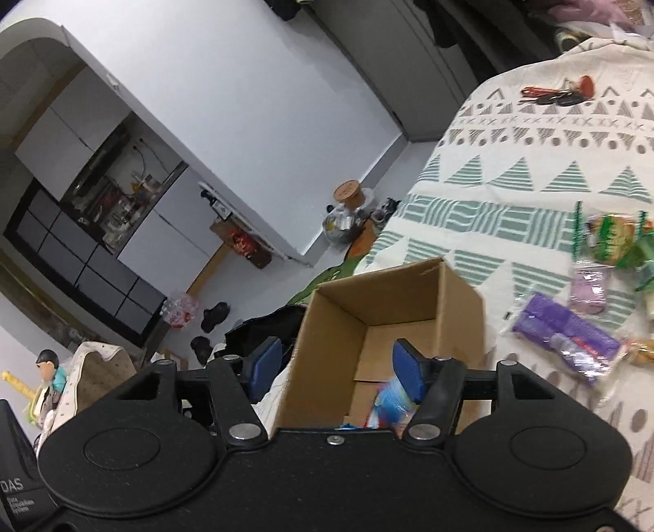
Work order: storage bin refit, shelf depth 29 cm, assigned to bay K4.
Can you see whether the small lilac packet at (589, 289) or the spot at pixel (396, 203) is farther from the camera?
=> the spot at pixel (396, 203)
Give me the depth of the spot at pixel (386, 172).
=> 1.528m
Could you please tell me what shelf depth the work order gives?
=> The work order gives a shelf depth of 29 cm.
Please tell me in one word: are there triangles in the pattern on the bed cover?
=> Yes
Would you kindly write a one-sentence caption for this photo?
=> A gripper reaches toward a patterned bed and the floor of a tidy white-walled room.
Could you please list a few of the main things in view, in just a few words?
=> Cardboard box, bed, snack packets, shoes, cabinets
